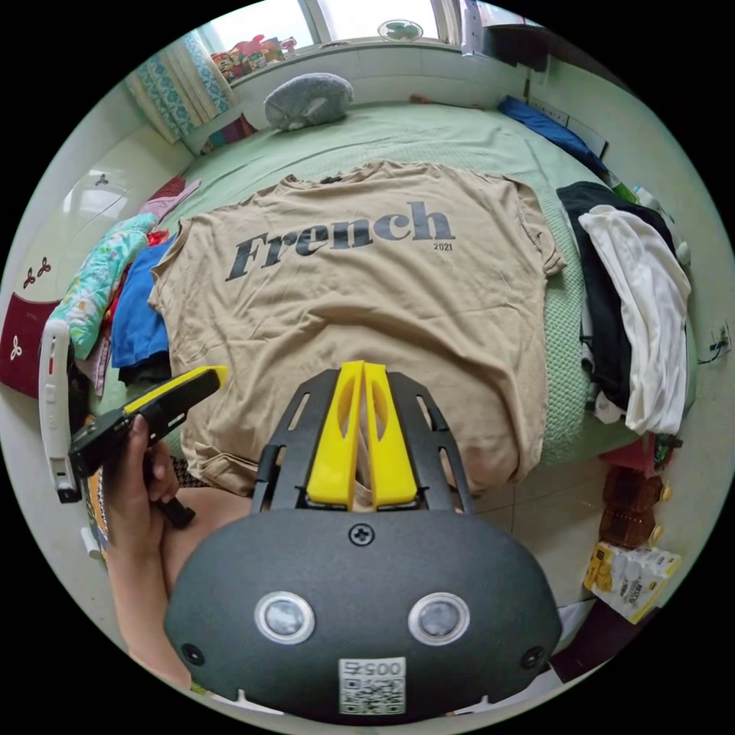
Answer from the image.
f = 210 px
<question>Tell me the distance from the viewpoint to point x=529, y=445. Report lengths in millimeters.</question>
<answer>About 177 millimeters.</answer>
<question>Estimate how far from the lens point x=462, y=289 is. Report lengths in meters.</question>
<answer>It's roughly 0.223 meters from the lens.</answer>
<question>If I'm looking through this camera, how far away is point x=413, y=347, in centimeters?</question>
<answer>I'd say 22.0 centimeters.</answer>
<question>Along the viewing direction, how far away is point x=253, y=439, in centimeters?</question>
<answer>23.3 centimeters or so.</answer>
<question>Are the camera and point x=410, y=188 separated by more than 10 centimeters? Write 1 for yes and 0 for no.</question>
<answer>1</answer>
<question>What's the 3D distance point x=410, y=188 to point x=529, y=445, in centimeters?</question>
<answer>approx 41.0 centimeters</answer>
